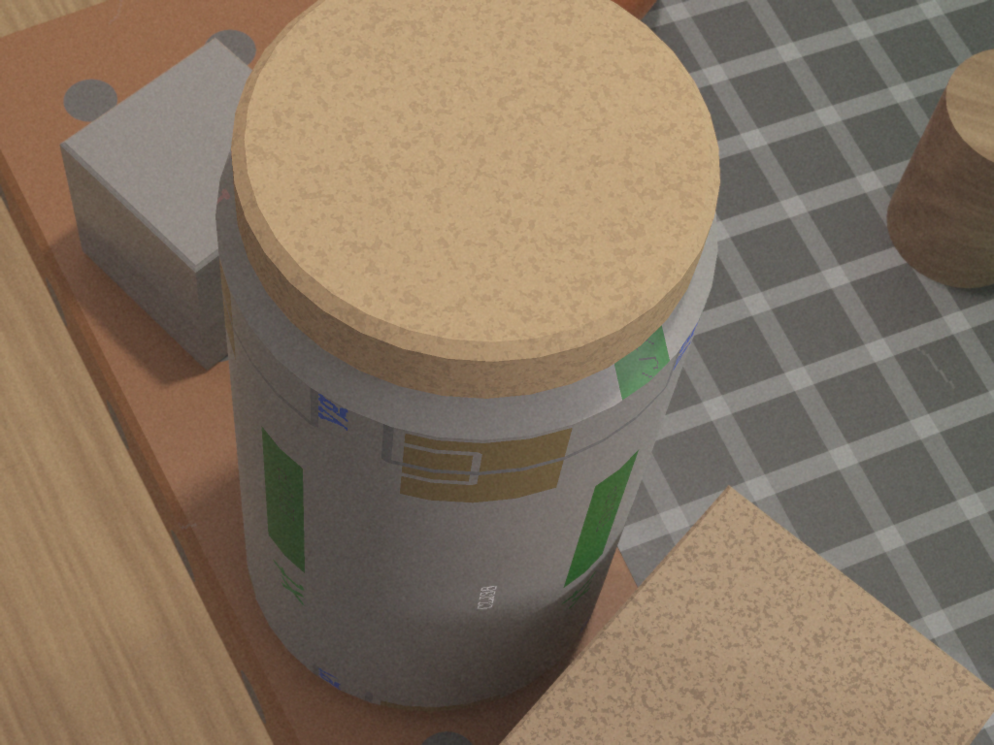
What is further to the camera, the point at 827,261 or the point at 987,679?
the point at 827,261

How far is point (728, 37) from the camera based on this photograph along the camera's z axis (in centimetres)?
47.6

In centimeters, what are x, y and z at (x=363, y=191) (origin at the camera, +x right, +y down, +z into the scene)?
(-1.9, -2.6, 25.9)

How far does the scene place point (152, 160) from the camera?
388 mm

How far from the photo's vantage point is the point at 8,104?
1.463 ft

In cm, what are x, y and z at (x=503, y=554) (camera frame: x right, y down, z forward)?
(0.1, 3.1, 30.4)

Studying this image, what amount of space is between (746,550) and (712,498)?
0.068 metres

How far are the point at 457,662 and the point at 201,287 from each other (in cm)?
9.9

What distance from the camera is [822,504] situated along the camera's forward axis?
411mm

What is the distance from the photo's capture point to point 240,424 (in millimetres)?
313

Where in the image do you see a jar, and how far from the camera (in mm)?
(454, 326), 249 mm

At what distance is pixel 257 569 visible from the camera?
1.191ft

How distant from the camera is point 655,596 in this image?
0.336 metres

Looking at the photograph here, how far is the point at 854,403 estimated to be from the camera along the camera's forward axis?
16.74 inches

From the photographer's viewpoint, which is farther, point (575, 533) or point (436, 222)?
point (575, 533)

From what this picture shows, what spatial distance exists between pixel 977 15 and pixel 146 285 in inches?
9.38

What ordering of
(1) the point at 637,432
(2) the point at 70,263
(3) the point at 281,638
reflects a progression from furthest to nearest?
(2) the point at 70,263 > (3) the point at 281,638 > (1) the point at 637,432

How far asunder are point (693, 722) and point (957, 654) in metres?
0.098
